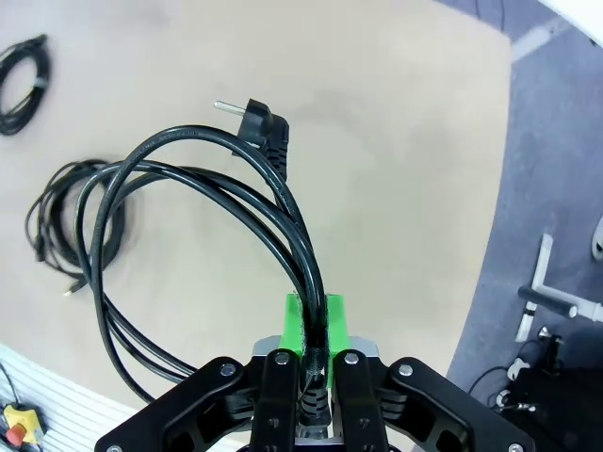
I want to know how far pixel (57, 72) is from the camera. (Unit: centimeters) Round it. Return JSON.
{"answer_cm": 33}
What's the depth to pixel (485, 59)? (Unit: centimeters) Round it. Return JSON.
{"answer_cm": 35}
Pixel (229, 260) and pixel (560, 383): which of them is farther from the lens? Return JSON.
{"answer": "pixel (560, 383)"}
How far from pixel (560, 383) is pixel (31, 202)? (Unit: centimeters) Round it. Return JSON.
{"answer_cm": 177}
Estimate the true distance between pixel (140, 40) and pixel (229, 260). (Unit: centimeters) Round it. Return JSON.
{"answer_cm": 29}
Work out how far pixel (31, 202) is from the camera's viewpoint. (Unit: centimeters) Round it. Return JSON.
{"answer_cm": 34}
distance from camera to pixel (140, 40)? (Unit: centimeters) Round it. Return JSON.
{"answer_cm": 33}
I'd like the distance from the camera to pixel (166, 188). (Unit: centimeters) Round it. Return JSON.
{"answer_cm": 35}
